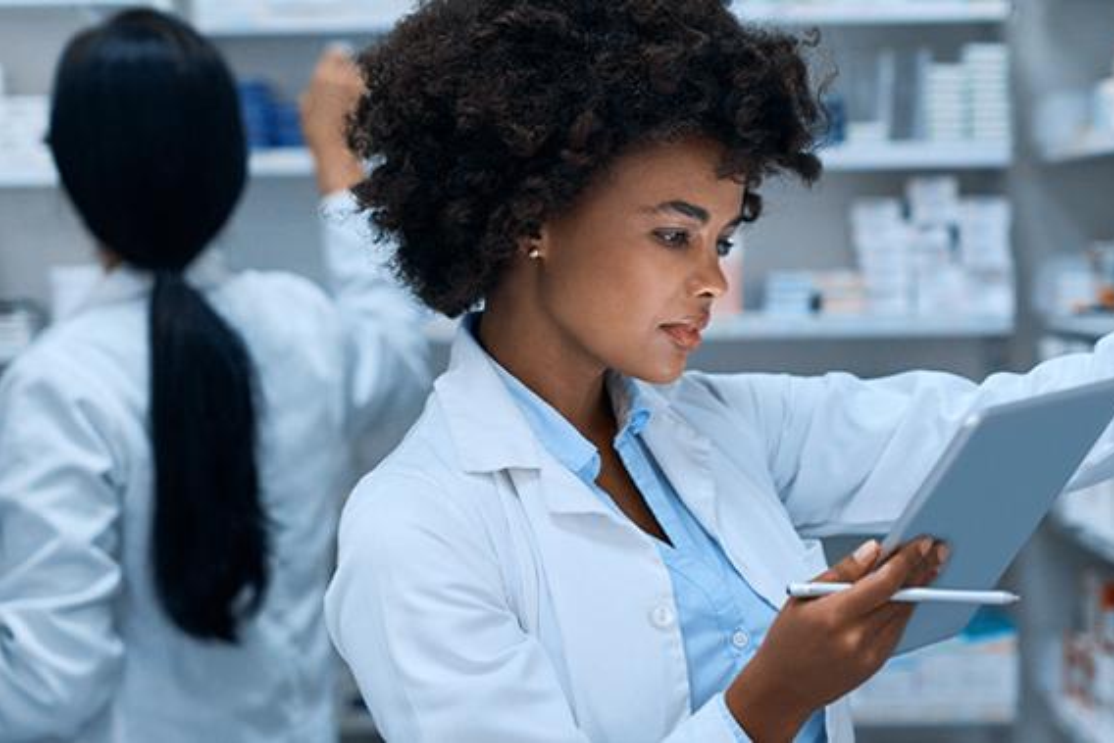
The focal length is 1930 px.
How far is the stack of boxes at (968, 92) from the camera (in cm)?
381.2
